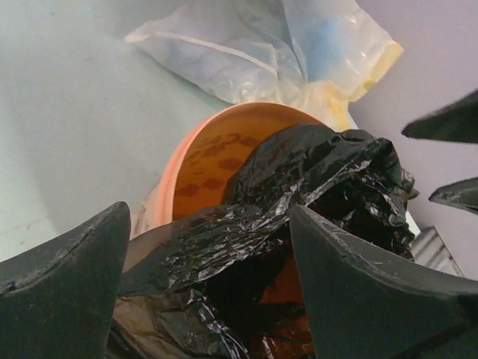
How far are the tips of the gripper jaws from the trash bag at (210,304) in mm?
71 mm

